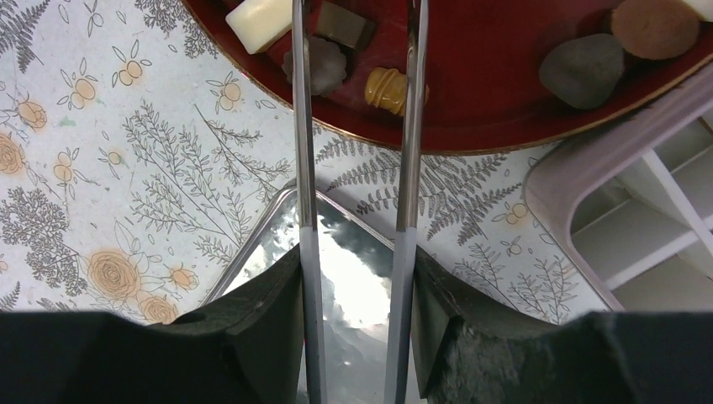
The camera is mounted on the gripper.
If the red round tray at (491, 111) is the target, which direction of camera turn would correct the aim, right or left? right
The red round tray at (491, 111) never gets reached by a sideways scan starting at the image centre if the scan goes which way, right or left? left
